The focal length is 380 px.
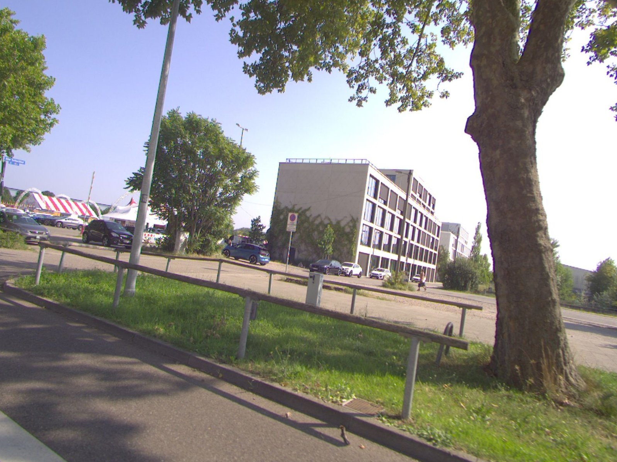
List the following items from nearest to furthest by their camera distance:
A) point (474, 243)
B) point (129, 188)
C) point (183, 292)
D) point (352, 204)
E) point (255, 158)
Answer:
point (183, 292), point (129, 188), point (255, 158), point (352, 204), point (474, 243)

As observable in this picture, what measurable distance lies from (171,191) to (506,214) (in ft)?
74.7

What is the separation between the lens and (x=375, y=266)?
2311 inches

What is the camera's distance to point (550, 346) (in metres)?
4.77

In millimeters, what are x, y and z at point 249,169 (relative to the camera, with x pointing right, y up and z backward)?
(-4153, 4168, -26920)

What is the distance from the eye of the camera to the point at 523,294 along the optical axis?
4.95 m

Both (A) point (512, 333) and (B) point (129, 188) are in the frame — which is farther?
(B) point (129, 188)

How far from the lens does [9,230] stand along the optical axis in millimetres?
15760

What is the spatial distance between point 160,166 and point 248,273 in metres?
10.6

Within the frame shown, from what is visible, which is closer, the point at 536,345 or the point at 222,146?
the point at 536,345

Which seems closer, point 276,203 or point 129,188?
point 129,188

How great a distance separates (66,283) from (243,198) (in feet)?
67.7

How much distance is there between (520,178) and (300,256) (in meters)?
49.4

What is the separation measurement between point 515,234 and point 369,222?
158ft

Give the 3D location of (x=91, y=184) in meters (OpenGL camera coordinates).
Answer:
(-18.88, 3.90, -32.94)

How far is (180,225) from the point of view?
2719cm

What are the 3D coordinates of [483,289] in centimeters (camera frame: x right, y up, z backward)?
(2627, -842, -5724)

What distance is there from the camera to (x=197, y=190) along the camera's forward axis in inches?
1072

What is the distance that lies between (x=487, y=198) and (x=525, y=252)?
3.09 ft

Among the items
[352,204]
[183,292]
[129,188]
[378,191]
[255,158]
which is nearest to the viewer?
[183,292]

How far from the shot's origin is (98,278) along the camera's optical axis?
8.05 m

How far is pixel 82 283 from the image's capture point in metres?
7.15

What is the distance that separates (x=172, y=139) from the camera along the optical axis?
88.5 ft
